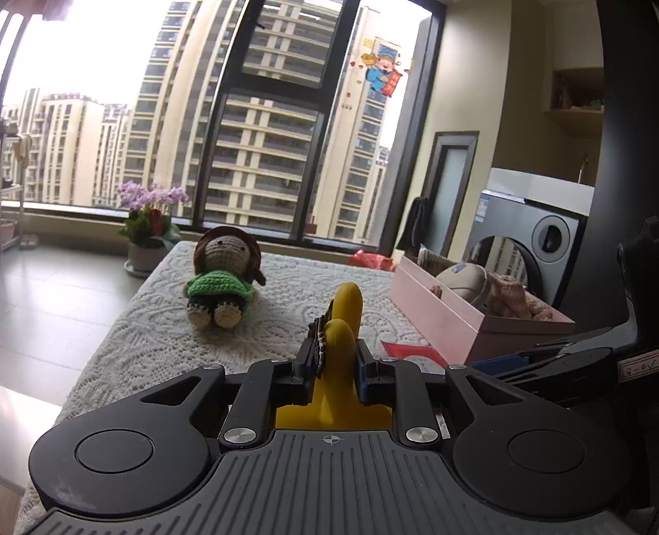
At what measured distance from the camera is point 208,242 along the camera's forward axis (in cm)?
32.1

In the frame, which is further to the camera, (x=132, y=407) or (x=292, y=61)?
(x=292, y=61)

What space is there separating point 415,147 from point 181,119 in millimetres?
1604

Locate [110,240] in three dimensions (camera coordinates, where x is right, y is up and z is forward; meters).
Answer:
(-1.391, 0.186, 1.584)

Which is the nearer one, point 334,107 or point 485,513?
point 485,513

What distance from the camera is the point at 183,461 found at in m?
0.047

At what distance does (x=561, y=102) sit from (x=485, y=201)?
90.3 centimetres

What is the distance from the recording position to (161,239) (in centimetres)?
145.9

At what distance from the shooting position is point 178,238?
156.1 centimetres

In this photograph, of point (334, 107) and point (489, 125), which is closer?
point (489, 125)

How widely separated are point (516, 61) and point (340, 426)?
1.954 m

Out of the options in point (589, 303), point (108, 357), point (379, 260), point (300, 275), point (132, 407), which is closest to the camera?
point (132, 407)

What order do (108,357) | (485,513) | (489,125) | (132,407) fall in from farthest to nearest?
(489,125) → (108,357) → (132,407) → (485,513)

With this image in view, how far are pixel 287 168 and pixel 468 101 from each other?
1.237 m

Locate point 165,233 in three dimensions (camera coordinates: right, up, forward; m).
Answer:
(-0.904, 0.202, 1.515)

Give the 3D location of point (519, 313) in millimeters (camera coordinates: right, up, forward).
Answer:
(231, -54, 325)

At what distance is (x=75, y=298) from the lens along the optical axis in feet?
3.554

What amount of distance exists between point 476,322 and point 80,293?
1.612 metres

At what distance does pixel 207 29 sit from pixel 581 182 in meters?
2.462

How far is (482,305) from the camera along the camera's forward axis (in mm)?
333

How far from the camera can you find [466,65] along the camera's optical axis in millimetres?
1534

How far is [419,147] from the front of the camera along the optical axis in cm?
203.0

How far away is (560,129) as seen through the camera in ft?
4.563
